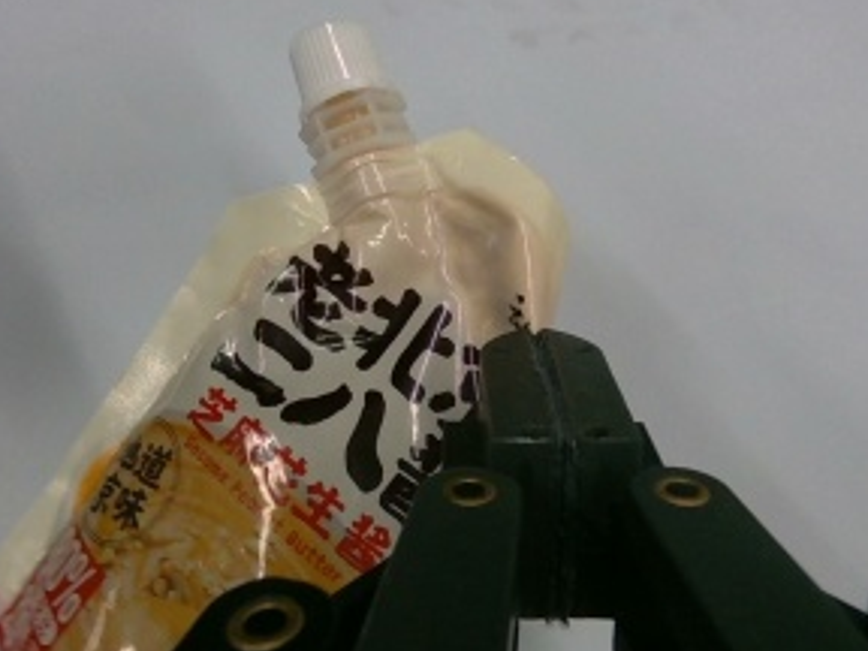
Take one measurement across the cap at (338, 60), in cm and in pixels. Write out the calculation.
Real size ≈ 1.4 cm
Endpoints: (297, 78), (372, 46)
Size in pixels = √((372 - 297)² + (78 - 46)²) = 82 px
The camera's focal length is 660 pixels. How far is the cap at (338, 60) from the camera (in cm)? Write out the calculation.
Distance = focal length × real size / size in pixels = 660 × 1.4 / 82 = 11.3 cm
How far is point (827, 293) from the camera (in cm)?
20.2
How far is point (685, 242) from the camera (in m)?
0.210
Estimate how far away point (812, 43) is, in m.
0.267
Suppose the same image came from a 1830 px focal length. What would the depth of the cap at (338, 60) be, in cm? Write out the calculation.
Distance = focal length × real size / size in pixels = 1830 × 1.4 / 82 = 31.2 cm
